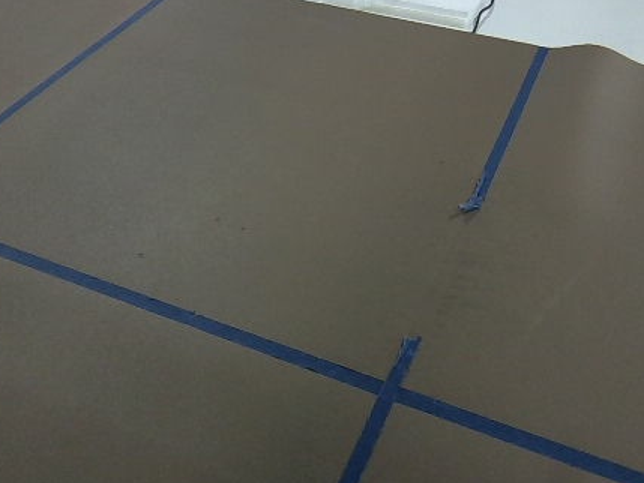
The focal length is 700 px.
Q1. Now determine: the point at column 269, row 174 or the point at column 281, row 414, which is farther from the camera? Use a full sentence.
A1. Comparing the point at column 269, row 174 with the point at column 281, row 414, the object at greater depth is the point at column 269, row 174.

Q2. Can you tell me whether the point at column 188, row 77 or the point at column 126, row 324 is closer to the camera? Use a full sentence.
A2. Checking the point at column 188, row 77 against the point at column 126, row 324, the one with less depth is the point at column 126, row 324.

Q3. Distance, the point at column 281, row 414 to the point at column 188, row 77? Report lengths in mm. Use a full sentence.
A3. The distance separating the point at column 281, row 414 and the point at column 188, row 77 is roughly 361 millimeters.

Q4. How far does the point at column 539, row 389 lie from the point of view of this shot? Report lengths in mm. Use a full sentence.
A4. The camera is separated from the point at column 539, row 389 by 395 millimeters.

